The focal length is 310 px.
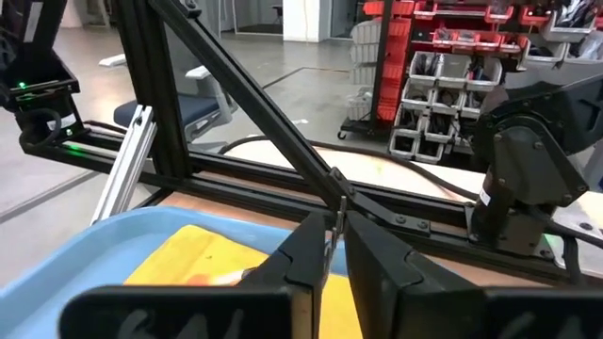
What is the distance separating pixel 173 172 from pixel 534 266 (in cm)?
37.2

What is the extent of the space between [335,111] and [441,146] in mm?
1342

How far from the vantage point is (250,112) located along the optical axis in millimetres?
277

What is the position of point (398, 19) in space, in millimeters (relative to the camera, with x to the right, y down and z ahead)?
(604, -964, 1919)

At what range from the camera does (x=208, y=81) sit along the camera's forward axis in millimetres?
1752

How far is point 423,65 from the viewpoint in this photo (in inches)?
67.44

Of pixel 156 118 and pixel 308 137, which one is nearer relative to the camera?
pixel 156 118

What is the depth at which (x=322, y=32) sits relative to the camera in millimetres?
5111

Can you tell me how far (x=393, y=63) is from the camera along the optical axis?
2075 millimetres

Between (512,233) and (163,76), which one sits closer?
(512,233)

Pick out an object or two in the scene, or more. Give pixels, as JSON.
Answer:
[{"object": "utensil", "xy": [334, 229]}]

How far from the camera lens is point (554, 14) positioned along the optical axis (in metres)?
1.350

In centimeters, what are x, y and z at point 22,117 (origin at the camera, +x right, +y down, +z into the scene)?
(-38.4, -7.4, 41.3)

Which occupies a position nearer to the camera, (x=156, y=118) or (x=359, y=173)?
(x=156, y=118)

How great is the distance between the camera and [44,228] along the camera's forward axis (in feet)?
5.045

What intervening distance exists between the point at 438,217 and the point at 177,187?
29.5 centimetres

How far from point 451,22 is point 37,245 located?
2.450 meters

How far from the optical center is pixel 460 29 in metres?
1.630
